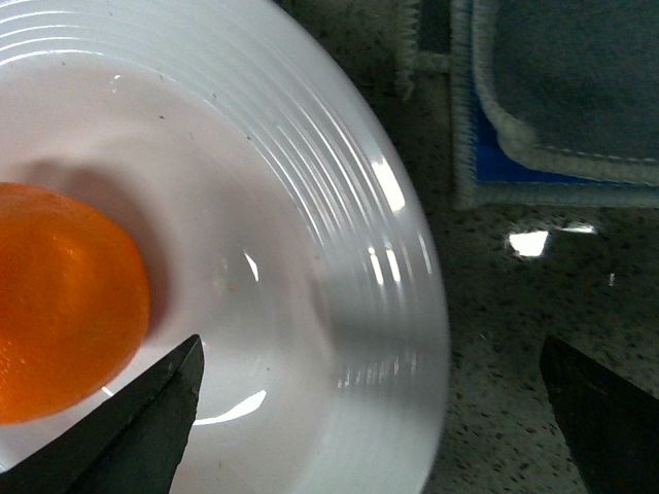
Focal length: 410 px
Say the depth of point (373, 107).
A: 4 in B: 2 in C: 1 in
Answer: A: 4 in
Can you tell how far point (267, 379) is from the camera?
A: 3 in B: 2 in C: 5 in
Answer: C: 5 in
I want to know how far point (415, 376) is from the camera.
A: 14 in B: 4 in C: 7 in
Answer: B: 4 in
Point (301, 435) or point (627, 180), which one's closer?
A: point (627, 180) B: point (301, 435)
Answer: A: point (627, 180)
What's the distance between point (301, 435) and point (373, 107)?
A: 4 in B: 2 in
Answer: A: 4 in
